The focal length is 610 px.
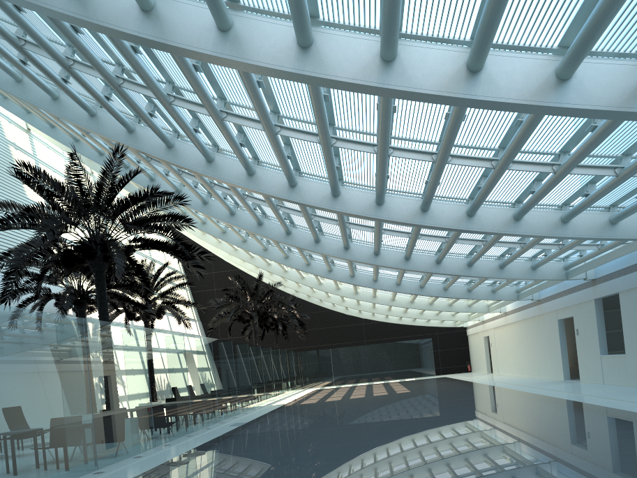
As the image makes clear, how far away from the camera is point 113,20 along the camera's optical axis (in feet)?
25.2

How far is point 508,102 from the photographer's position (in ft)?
23.3

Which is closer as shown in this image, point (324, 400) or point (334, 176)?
point (334, 176)

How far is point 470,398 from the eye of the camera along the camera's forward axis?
60.7 ft

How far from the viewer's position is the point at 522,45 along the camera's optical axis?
727cm

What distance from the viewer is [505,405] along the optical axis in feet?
49.2

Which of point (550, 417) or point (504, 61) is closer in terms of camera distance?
point (504, 61)

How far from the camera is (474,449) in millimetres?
8509

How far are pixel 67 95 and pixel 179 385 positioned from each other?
280 inches

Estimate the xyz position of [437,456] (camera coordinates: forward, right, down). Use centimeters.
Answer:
(822, 169, 303)

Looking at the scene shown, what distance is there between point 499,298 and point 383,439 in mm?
15315

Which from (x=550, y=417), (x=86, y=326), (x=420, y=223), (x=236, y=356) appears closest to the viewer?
(x=86, y=326)

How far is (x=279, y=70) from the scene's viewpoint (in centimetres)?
740

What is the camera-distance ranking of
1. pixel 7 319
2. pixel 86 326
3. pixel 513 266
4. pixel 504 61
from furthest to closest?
1. pixel 513 266
2. pixel 86 326
3. pixel 7 319
4. pixel 504 61

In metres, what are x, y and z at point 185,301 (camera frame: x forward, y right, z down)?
(26.00, -5.71, 2.66)

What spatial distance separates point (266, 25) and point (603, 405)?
33.9 feet

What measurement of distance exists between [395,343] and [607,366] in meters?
24.3

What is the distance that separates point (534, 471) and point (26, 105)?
18.3 metres

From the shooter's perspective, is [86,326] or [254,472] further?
[86,326]

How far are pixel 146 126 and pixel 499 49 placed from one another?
9590 millimetres

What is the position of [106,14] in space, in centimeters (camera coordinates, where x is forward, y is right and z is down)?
(771, -247, -256)

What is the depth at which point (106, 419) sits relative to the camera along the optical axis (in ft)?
34.8

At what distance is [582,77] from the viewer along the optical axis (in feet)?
23.2
